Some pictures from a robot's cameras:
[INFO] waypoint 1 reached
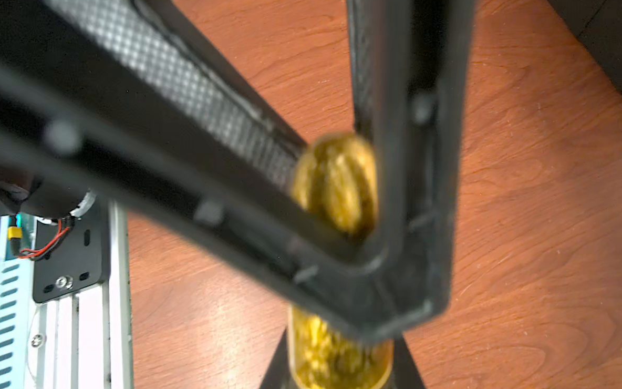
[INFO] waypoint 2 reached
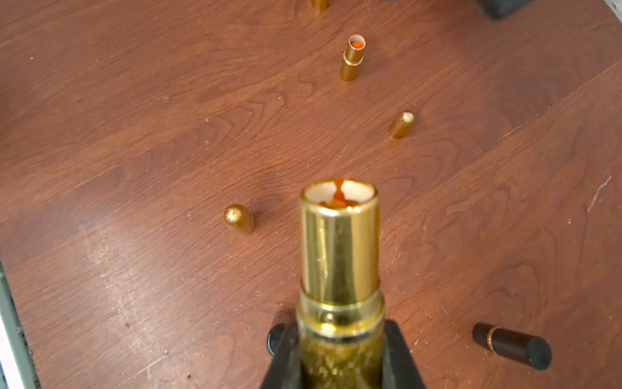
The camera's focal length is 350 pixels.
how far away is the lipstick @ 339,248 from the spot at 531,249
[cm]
35.1 cm

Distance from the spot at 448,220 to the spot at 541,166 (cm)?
12.4 cm

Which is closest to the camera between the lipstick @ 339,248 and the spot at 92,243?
the lipstick @ 339,248

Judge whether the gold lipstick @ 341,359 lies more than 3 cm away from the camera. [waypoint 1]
yes

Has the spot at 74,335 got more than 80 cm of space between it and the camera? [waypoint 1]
no

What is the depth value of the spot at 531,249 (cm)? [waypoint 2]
34.2 cm

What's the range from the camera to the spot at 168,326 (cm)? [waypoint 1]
35.6 cm

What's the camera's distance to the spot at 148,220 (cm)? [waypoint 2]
33.5 cm

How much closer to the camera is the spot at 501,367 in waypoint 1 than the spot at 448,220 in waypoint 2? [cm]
5.0 cm

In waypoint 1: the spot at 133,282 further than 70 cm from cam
no

